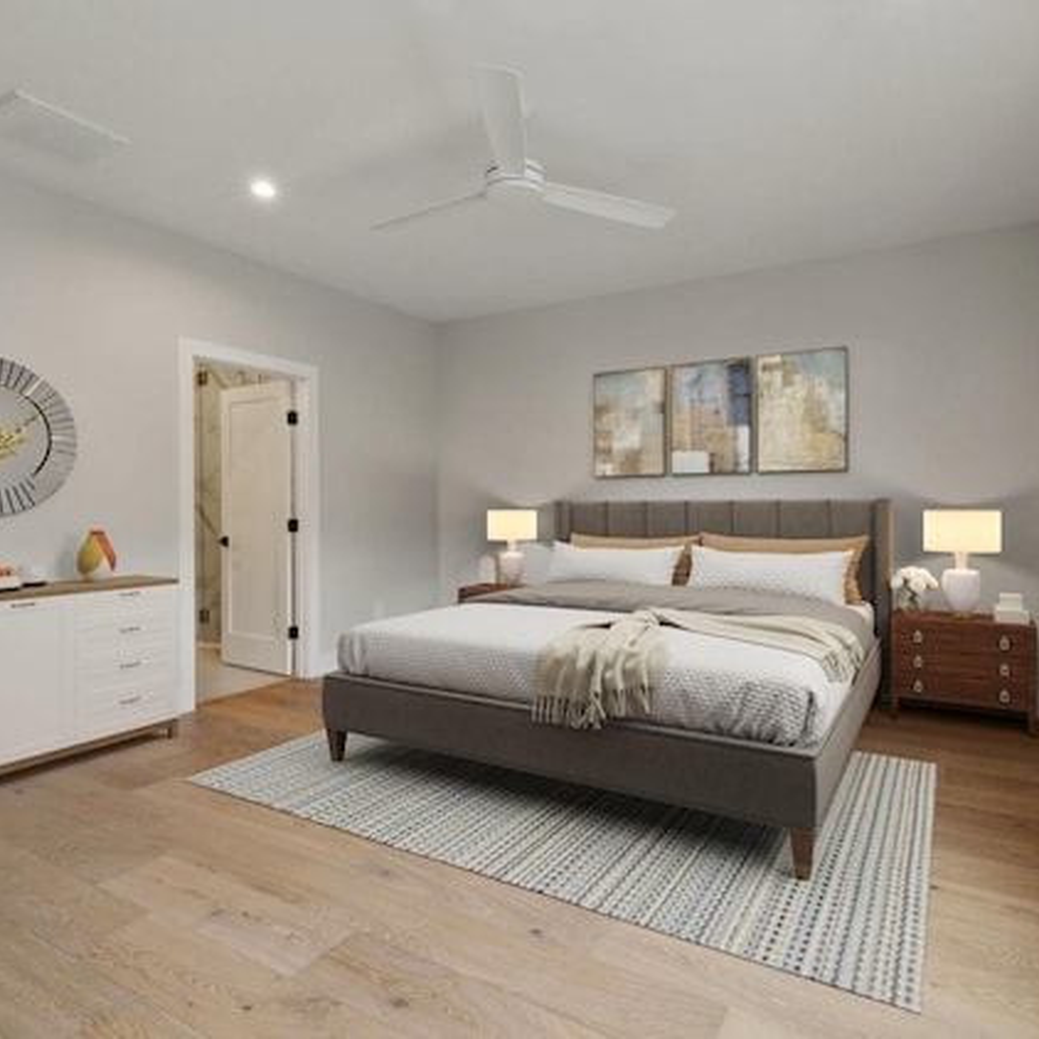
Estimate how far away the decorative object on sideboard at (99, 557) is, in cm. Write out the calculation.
Opposite edges: (96, 528), (96, 579)
True span ≈ 24.8 cm
Apparent span = 579 - 528 = 51 px
Focal length ≈ 660 px
Distance = focal length × true span / apparent span = 660 × 24.8 / 51 = 320.9 cm
